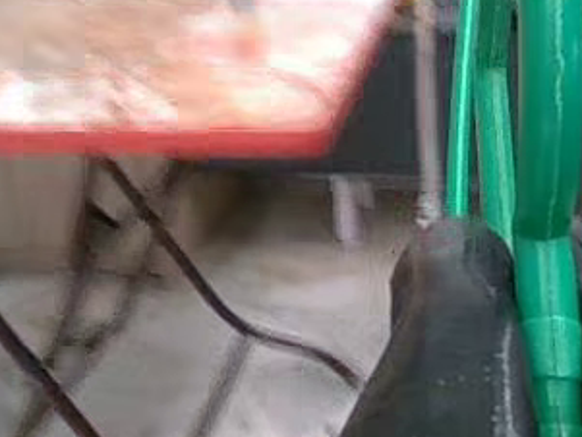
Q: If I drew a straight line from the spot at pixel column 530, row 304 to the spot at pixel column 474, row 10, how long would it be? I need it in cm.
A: About 7.0 cm.
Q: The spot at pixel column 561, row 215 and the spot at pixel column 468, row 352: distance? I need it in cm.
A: Looks like 2.0 cm.
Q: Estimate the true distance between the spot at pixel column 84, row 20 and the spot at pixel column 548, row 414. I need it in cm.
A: Roughly 91.4 cm in a straight line.
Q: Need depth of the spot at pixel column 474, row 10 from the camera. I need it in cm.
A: About 12.7 cm.
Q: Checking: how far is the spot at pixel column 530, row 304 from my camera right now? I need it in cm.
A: Approximately 7.2 cm.
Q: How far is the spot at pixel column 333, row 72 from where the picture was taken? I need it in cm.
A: I'd say 64.7 cm.
